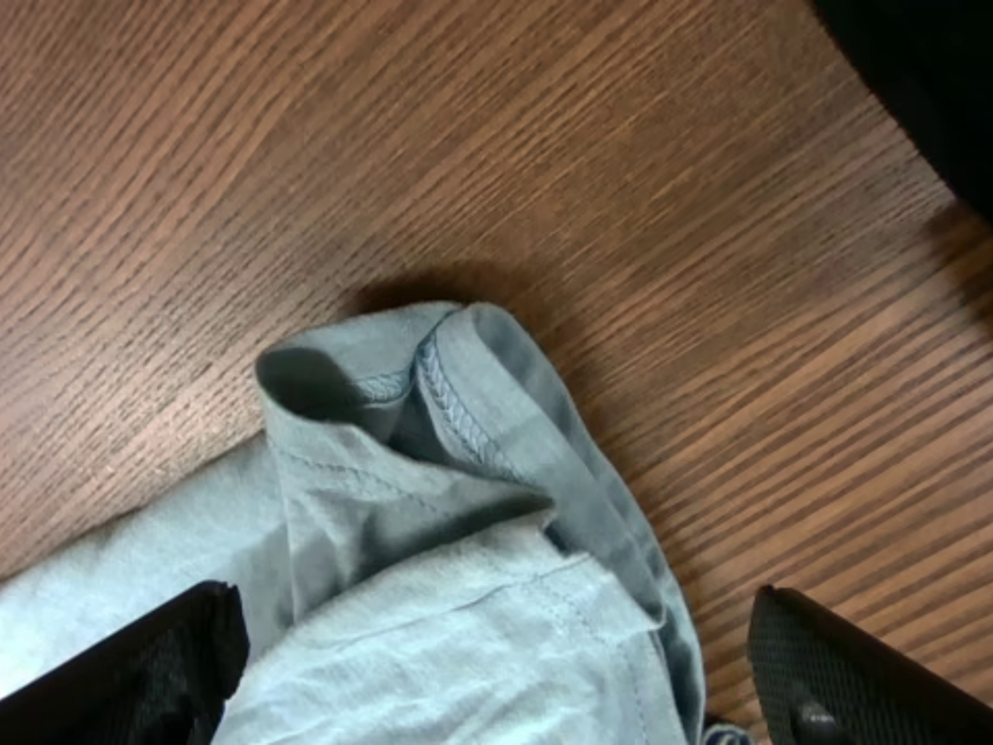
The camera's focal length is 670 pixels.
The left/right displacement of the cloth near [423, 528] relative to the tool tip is 1.9 centimeters to the left.
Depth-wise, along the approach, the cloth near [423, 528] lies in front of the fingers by 6.8 centimeters.
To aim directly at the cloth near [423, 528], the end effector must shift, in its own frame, down.
